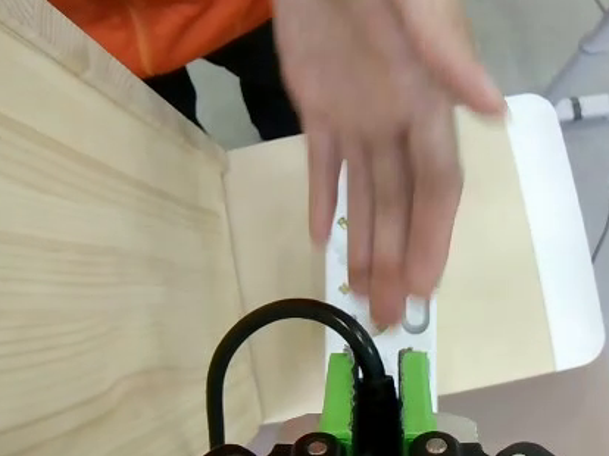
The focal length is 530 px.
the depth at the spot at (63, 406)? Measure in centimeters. 14.9 cm.
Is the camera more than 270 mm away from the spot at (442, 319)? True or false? True.
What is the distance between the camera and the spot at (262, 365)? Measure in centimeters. 36.3 cm.
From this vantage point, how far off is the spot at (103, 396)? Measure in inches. 6.8 in.
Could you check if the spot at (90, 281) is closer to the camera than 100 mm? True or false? False.
